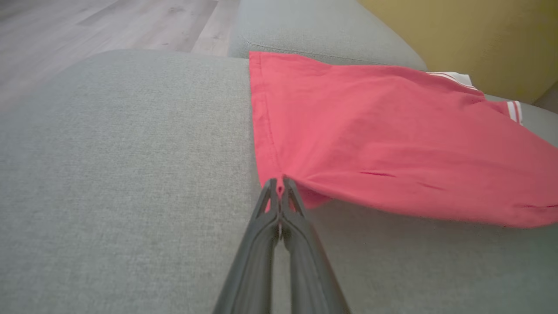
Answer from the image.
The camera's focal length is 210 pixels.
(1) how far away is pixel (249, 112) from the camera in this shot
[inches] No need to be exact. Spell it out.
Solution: Ten inches
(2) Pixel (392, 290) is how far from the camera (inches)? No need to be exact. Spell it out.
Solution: Six inches
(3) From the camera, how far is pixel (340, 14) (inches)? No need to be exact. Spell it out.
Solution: Twenty-seven inches
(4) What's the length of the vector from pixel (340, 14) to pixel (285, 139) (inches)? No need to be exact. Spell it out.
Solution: Twenty-eight inches
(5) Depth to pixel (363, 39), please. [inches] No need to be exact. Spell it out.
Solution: Twenty-two inches
